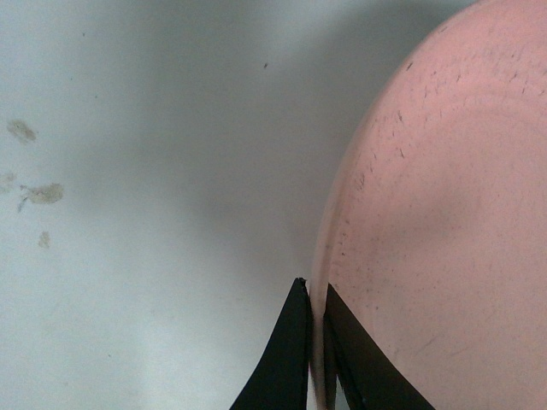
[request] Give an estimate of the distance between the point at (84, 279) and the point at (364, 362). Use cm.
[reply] Around 14.2 centimeters.
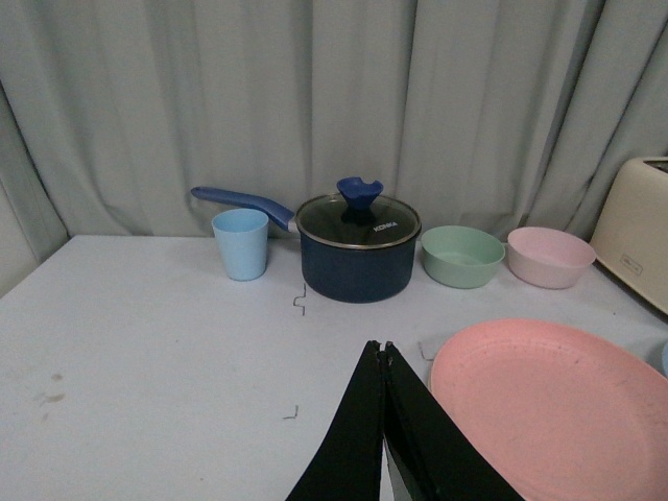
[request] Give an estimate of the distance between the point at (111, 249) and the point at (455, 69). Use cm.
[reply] Around 56.6 centimeters.
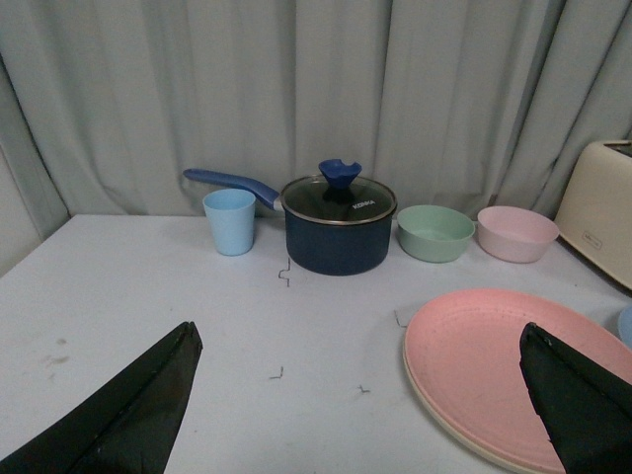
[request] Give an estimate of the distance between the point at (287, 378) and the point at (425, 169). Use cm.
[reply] Around 39.6 centimeters.
